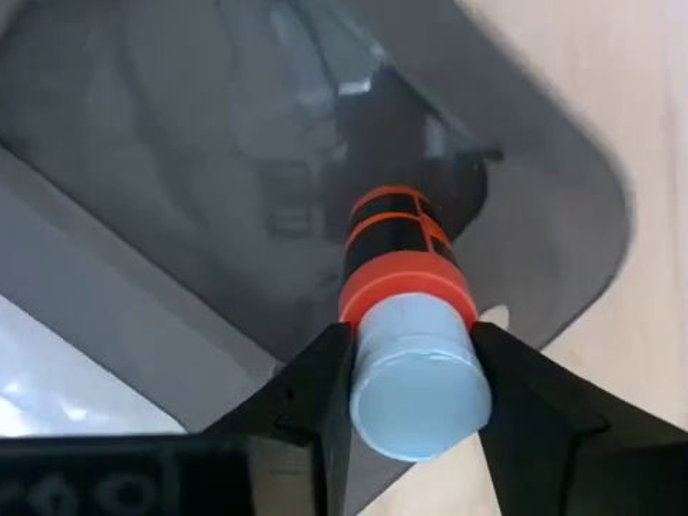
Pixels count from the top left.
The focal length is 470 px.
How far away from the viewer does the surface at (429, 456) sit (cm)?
8
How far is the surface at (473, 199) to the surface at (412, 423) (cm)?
11
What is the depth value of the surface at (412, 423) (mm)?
82
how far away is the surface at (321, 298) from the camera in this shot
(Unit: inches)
8
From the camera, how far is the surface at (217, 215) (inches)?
7
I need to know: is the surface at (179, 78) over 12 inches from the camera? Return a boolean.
false
